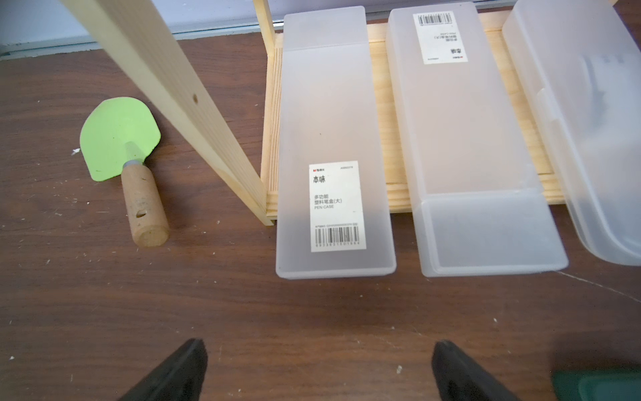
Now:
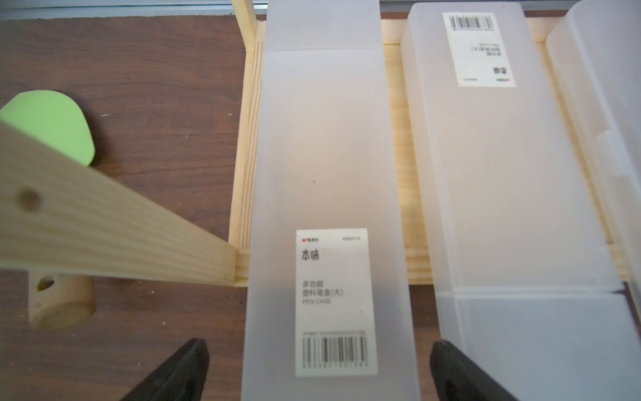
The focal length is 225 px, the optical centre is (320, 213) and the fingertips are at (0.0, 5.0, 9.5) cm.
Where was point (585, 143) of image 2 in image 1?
[531, 101]
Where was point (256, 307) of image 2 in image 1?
[283, 214]
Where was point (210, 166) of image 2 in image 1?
[243, 142]
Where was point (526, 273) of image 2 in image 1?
[473, 183]
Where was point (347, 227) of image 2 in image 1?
[344, 161]
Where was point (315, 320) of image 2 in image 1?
[323, 218]
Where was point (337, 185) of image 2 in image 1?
[336, 136]
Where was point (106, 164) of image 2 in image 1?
[166, 146]
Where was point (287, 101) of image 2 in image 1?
[300, 84]
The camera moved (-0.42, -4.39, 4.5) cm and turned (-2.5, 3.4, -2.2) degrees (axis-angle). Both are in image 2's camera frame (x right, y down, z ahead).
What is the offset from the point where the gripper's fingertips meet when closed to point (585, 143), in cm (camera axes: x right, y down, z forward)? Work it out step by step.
Match in image 1: (531, 101)
Lens distortion: small
Without the rotation = (531, 101) rotated by (2.5, -3.4, 2.2) degrees = (515, 103)
Shift in x = 515 − 585 = -70 px
Pixels from centre = 515 − 320 = 195 px
Depth = (focal length × move right − pixels from centre × move ahead) ÷ shift = (225 × (-0.42) − 195 × 4.5) ÷ (-70) = (-94.5 − 877.5) ÷ (-70) = -972 ÷ (-70) = 13.9 cm
Right of the camera ≈ 16.3 cm
Down from the camera ≈ -4.1 cm
From the fingertips = (right, down, depth) − fingertips = (16.3, -4.1, 13.9) − (0.0, 5.0, 9.5) = (16.3, -9.1, 4.4) cm
Between the fingers? no
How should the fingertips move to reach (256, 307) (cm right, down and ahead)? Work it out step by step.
Match in image 1: (283, 214)
Lens distortion: small
Without the rotation = (283, 214) rotated by (2.5, -3.4, 2.2) degrees = (269, 202)
Shift in y = 202 − 307 = -105 px
Pixels from centre = 202 − 213 = -11 px
Depth = (focal length × move down − pixels from centre × move ahead) ÷ shift = (225 × (-4.39) − (-11) × 4.5) ÷ (-105) = (-987.75 − (-49.5)) ÷ (-105) = -938.25 ÷ (-105) = 8.9 cm
Right of the camera ≈ -2.6 cm
Down from the camera ≈ 3.5 cm
From the fingertips = (right, down, depth) − fingertips = (-2.6, 3.5, 8.9) − (0.0, 5.0, 9.5) = (-2.6, -1.5, -0.6) cm
Between the fingers? maybe
